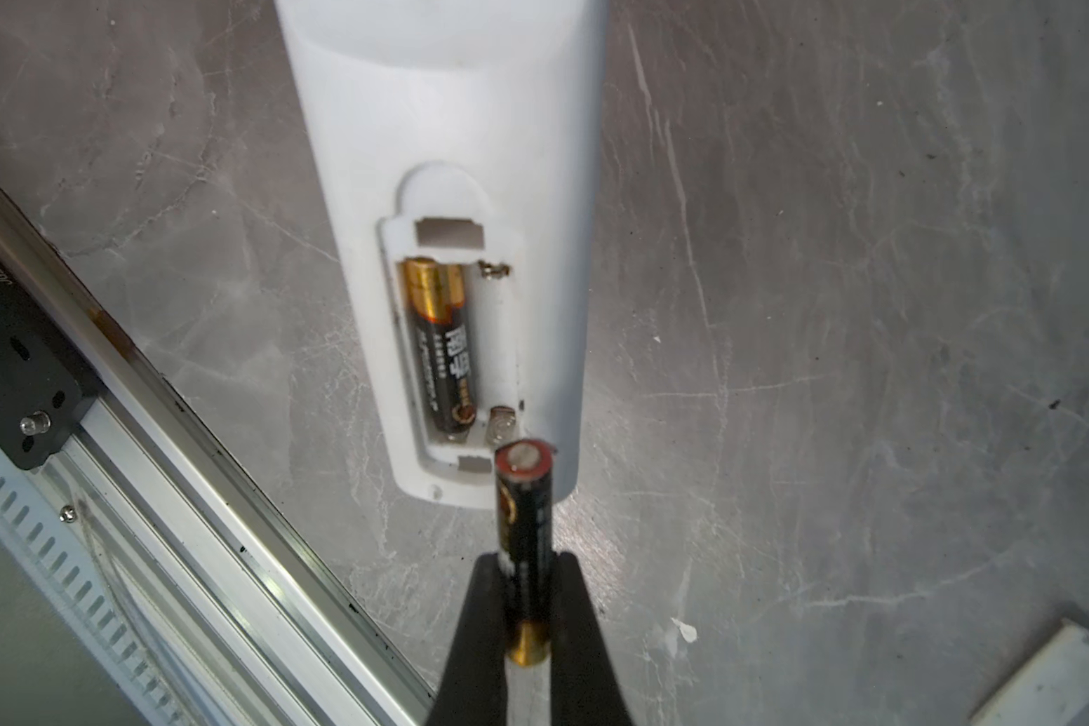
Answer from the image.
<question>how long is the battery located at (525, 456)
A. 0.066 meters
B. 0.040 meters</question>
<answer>B</answer>
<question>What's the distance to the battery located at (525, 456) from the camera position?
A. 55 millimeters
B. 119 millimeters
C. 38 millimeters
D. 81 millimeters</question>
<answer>D</answer>
